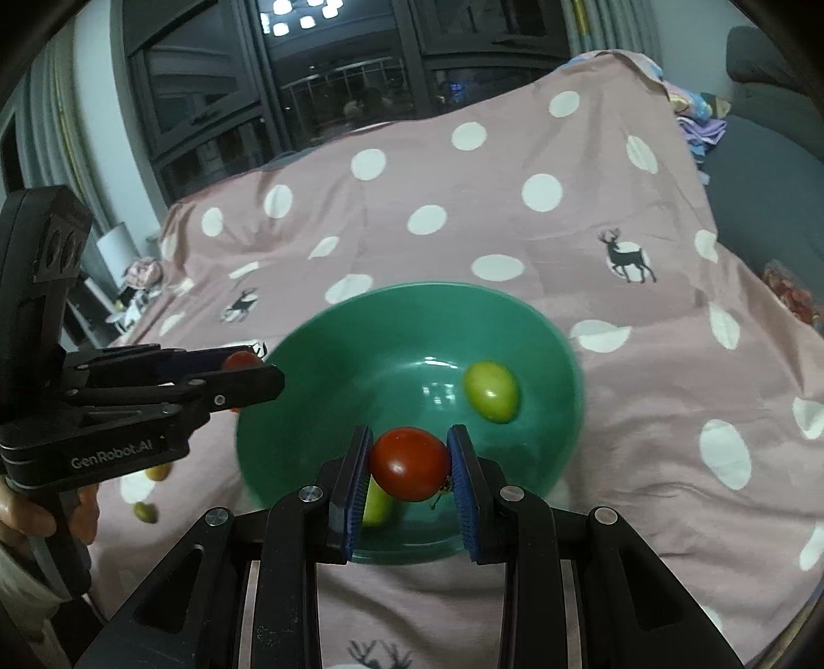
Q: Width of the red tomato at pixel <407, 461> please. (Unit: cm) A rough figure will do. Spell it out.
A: three centimetres
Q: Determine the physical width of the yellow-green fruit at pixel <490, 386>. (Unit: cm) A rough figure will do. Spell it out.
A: five centimetres
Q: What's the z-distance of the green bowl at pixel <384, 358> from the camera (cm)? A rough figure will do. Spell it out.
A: twenty-eight centimetres
